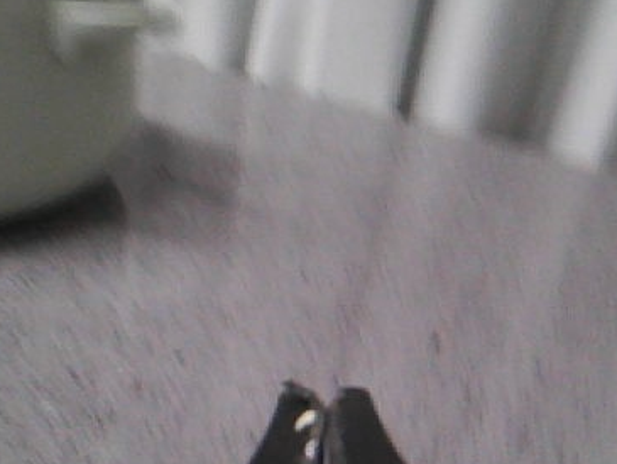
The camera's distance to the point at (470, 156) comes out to 645 millimeters.
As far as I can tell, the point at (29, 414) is 312 millimeters from the camera.
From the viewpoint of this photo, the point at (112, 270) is 411 millimeters away.
